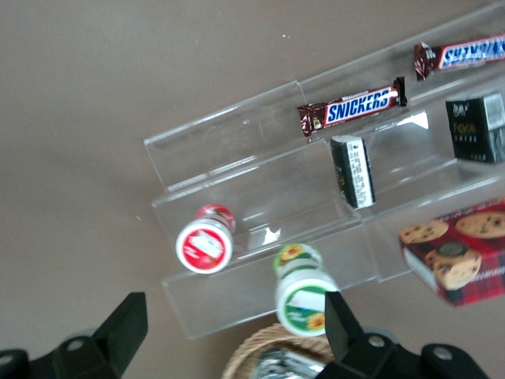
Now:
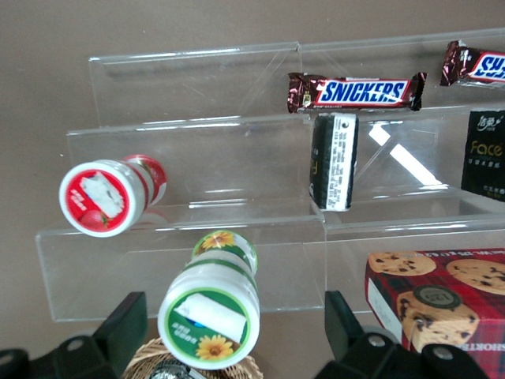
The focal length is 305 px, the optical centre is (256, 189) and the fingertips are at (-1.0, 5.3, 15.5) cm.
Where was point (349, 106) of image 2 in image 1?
[351, 118]
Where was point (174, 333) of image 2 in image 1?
[291, 318]
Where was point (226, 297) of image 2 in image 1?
[316, 288]
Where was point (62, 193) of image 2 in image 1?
[180, 251]
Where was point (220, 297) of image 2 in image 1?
[313, 289]
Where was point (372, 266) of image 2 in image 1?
[403, 240]
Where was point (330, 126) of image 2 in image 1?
[345, 150]
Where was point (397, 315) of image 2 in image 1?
[428, 268]
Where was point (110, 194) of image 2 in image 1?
[211, 242]
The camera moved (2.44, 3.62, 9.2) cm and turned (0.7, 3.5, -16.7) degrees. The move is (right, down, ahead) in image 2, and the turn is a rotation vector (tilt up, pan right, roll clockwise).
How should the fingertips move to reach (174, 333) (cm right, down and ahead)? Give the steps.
In image 1: (291, 318)
Lens distortion: small
With the camera's turn undone = (291, 318) rotated by (-0.7, -3.5, 16.7) degrees = (233, 324)
Disparity in x = 233 − 174 = 59 px
Pixels from centre = 233 − 256 = -23 px
Depth = (focal length × move right − pixels from centre × move ahead) / disparity = (305 × 2.44 − (-23) × 9.2) / 59 = (744.2 − (-211.6)) / 59 = 955.8 / 59 = 16.2 cm
Right of the camera = (x − centre x) × depth / focal length = (174 − 256) × 16.2 / 305 = -4.4 cm
Down from the camera = (y − centre y) × depth / focal length = (333 − 189) × 16.2 / 305 = 7.6 cm
From the fingertips = (right, down, depth) − fingertips = (-4.4, 7.6, 16.2) − (-1.0, 5.3, 15.5) = (-3.4, 2.3, 0.7) cm
If I closed now, would that point be between the fingertips? no
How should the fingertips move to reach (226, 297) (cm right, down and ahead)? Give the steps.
In image 1: (316, 288)
Lens distortion: small
With the camera's turn undone = (316, 288) rotated by (-0.7, -3.5, 16.7) degrees = (266, 302)
Disparity in x = 266 − 226 = 40 px
Pixels from centre = 266 − 256 = 10 px
Depth = (focal length × move right − pixels from centre × move ahead) / disparity = (305 × 2.44 − 10 × 9.2) / 40 = (744.2 − 92) / 40 = 652.2 / 40 = 16.3 cm
Right of the camera = (x − centre x) × depth / focal length = (226 − 256) × 16.3 / 305 = -1.6 cm
Down from the camera = (y − centre y) × depth / focal length = (297 − 189) × 16.3 / 305 = 5.8 cm
From the fingertips = (right, down, depth) − fingertips = (-1.6, 5.8, 16.3) − (-1.0, 5.3, 15.5) = (-0.6, 0.5, 0.8) cm
If I closed now, would that point be between the fingertips? maybe
